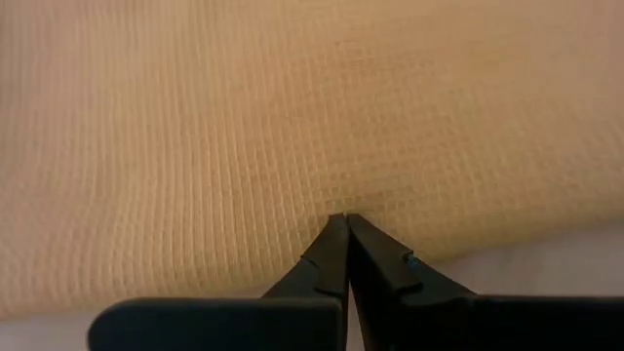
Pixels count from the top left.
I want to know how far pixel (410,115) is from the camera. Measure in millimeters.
120 mm.
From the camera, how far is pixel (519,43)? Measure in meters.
0.123 m.
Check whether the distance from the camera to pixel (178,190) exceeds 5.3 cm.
Yes.
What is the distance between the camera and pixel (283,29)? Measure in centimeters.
13.3 cm.
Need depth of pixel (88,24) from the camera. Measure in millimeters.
140 mm.
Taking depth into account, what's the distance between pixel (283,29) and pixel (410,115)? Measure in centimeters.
6.5 cm.
